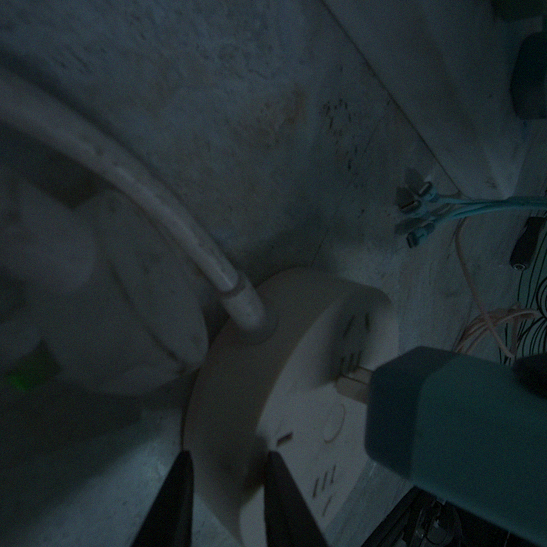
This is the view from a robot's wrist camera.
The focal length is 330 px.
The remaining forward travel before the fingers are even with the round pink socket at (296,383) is 12 mm.
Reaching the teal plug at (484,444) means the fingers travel 57 mm right, 26 mm up and 13 mm back.
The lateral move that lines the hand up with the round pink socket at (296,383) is 22 mm right.
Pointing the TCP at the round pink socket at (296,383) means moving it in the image up.
